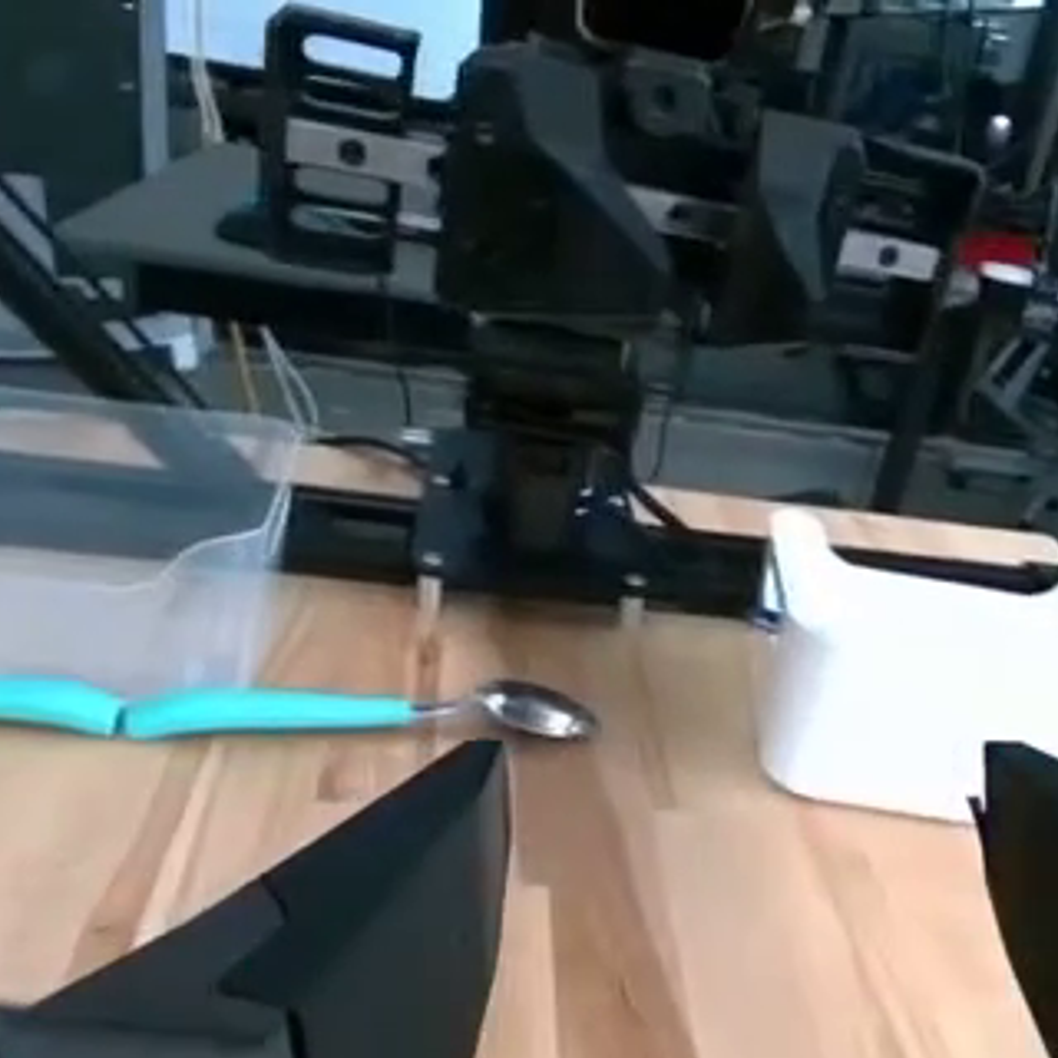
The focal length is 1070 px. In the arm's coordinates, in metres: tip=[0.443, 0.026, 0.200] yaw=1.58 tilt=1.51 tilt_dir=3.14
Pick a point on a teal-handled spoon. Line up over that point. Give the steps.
Teal-handled spoon: pixel (77, 702)
Where the gripper would land: below the image
Error right in the image ≈ -0.204 m
Error up in the image ≈ 0.266 m
Image right, in the arm's axes = (cos(yaw), sin(yaw)) = (cos(1.58), sin(1.58)) = (-0.009, 1.000)
Image up, in the arm's axes = (-sin(yaw), cos(yaw)) = (-1.000, -0.009)
Move = error right × image right + error up × image up = -0.204 × (-0.009, 1.000) + 0.266 × (-1.000, -0.009) = (-0.264, -0.206) m
Goal = tip + move = (0.443, 0.026) + (-0.264, -0.206) = (0.179, -0.180) m
Length of the move = √((-0.264)² + (-0.206)²) = 0.335 m
Lined up before the move (within 0.02 m)? 0.335 ≥ 0.02, so no
